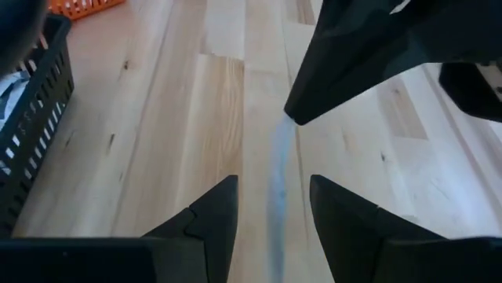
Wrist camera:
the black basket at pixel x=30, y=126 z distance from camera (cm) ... 14
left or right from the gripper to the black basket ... left
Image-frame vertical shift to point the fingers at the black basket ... up
